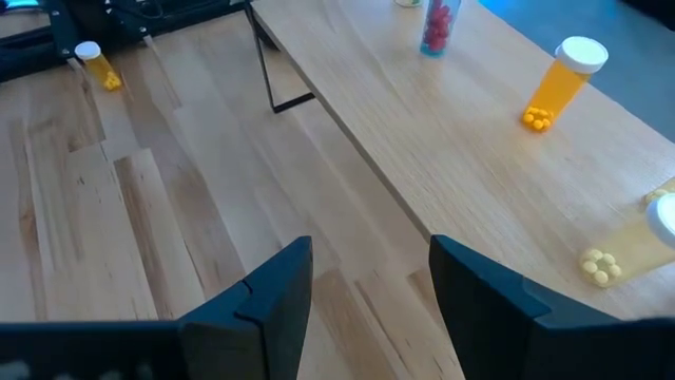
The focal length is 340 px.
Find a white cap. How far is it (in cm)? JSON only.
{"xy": [582, 53], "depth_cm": 20.1}
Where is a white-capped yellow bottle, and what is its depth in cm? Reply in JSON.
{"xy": [636, 249], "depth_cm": 16.1}
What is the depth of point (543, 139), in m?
0.25
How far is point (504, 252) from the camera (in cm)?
20.1
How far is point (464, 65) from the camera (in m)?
0.29
